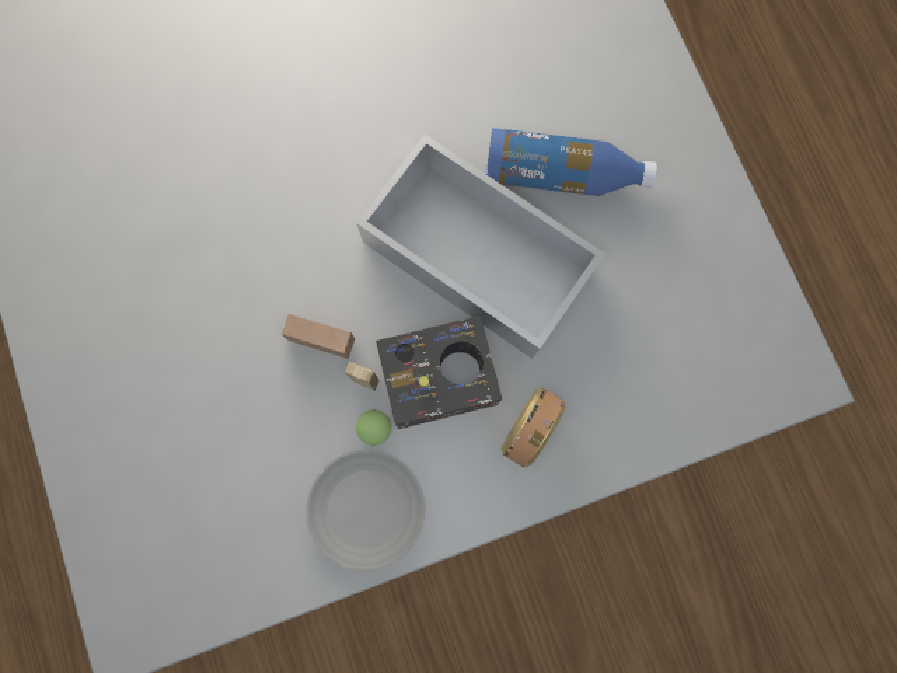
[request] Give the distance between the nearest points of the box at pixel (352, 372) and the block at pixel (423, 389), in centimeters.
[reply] 0.9 cm
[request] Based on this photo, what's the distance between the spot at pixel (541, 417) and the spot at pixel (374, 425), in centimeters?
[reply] 18.2 cm
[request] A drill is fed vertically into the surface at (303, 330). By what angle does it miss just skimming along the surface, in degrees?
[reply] 90 deg
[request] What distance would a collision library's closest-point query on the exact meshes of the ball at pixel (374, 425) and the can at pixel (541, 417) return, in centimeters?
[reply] 12.3 cm
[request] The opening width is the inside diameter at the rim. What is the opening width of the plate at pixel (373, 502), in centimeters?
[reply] 12.6 cm
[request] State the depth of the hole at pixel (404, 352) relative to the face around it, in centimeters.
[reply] 1.2 cm
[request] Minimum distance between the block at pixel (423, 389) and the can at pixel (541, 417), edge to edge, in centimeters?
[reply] 2.7 cm
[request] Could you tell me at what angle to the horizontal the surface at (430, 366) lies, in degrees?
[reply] 0 deg
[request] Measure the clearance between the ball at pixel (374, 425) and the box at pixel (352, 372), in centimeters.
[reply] 2.3 cm
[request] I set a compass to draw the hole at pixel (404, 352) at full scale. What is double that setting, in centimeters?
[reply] 2.1 cm
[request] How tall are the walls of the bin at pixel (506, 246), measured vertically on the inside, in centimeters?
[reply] 6.0 cm
